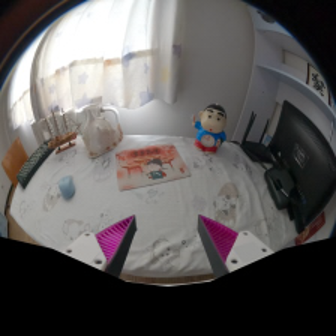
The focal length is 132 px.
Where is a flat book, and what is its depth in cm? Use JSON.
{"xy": [150, 163], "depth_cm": 50.2}
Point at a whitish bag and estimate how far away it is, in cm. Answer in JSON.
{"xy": [101, 132], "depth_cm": 45.6}
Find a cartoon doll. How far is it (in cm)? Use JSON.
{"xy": [210, 129], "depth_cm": 48.5}
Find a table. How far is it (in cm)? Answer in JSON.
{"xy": [240, 203], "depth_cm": 41.1}
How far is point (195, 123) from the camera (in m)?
0.55
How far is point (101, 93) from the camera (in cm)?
64.6
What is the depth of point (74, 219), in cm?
30.3
